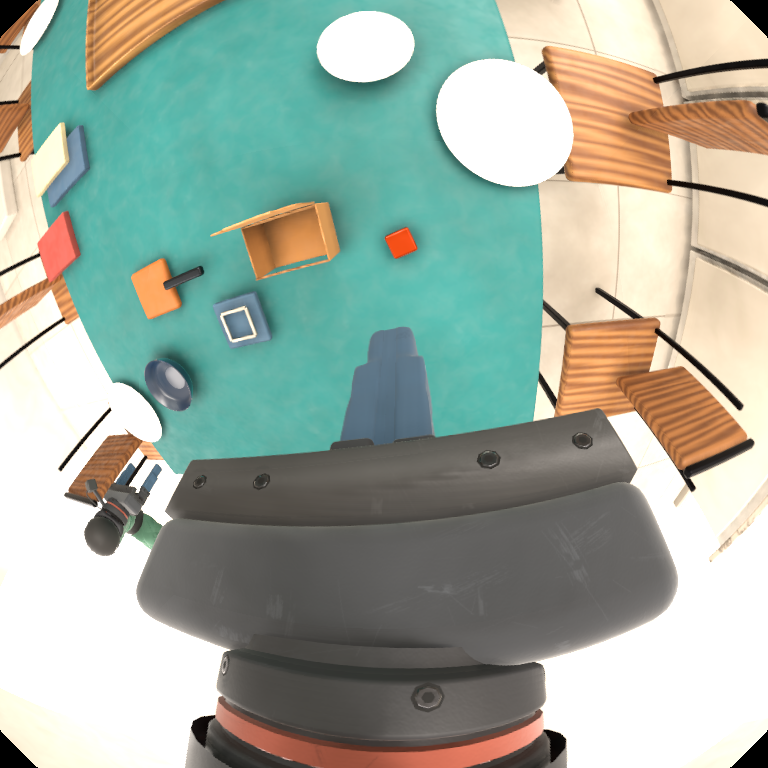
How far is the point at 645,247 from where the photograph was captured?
3.611 ft

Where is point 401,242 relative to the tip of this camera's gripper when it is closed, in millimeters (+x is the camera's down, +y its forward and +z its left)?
(-235, 368, -26)

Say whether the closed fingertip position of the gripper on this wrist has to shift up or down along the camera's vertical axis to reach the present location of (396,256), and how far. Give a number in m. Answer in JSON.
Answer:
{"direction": "up", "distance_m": 0.214}

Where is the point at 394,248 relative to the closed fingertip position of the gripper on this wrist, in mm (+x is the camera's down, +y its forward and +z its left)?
(-226, 375, -14)

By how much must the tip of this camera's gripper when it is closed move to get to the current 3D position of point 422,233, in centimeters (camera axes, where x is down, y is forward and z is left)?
(-26.0, 37.7, -6.6)

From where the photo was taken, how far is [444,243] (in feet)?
1.76

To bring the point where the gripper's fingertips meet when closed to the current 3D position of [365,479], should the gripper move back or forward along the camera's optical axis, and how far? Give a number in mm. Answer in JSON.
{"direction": "back", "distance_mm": 90}

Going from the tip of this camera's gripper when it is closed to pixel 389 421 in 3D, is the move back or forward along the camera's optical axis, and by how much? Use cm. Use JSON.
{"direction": "back", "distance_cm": 5.8}

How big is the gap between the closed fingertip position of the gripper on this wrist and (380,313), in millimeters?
491

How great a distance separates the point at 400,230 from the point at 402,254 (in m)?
0.04

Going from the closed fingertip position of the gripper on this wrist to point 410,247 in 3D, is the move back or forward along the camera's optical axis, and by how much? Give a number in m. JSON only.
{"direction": "forward", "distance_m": 0.372}

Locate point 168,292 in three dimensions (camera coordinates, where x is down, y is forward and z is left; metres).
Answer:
(-0.213, 0.584, 0.501)

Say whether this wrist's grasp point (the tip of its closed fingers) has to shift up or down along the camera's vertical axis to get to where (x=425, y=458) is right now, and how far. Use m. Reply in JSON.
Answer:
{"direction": "down", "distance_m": 0.034}

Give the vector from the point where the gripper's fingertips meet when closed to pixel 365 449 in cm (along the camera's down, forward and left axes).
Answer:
(3.3, -8.3, 0.9)

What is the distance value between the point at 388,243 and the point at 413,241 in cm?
4.5

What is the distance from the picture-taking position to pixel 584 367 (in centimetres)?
99.7

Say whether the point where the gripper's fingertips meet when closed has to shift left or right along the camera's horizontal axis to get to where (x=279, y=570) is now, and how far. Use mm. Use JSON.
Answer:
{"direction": "left", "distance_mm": 24}

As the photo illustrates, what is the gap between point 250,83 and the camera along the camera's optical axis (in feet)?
1.16

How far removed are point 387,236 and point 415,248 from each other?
55mm

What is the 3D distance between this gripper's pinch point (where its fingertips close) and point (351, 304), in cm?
49.3
